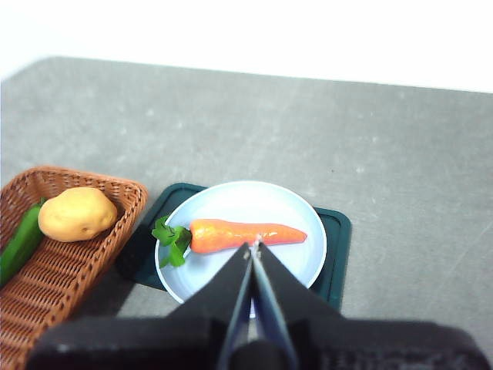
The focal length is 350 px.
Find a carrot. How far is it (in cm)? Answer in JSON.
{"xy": [246, 233], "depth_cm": 40.3}
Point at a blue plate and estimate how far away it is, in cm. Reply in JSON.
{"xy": [293, 212], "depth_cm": 44.2}
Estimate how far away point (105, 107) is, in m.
0.699
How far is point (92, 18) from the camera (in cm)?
80.8
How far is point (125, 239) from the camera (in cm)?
42.3
